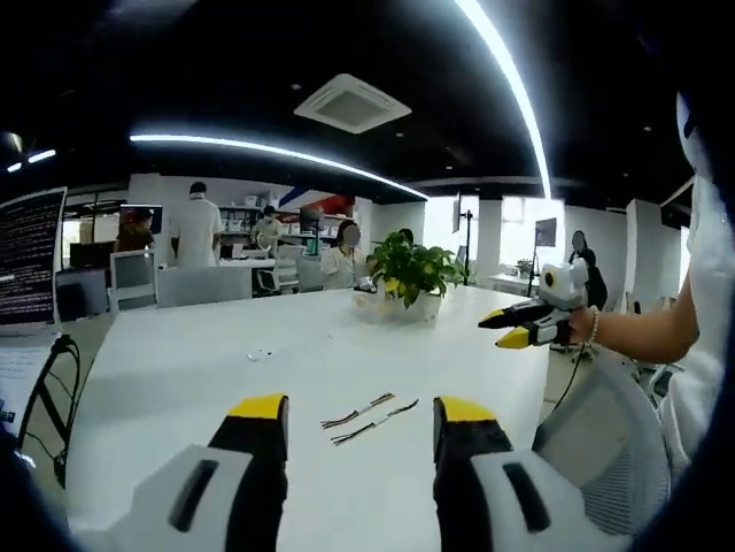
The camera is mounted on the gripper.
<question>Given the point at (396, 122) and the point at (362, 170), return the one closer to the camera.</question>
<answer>point at (396, 122)</answer>
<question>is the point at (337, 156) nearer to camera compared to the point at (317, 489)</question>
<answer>no</answer>
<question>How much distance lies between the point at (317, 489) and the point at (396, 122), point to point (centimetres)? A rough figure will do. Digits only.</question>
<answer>380</answer>
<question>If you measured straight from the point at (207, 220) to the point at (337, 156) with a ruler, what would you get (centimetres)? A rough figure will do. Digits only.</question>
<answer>328</answer>
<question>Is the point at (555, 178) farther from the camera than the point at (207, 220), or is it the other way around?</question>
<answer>point at (555, 178)</answer>
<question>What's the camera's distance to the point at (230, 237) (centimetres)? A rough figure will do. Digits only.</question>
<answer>492</answer>
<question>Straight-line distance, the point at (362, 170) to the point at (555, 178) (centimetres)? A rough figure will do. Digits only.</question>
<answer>422</answer>
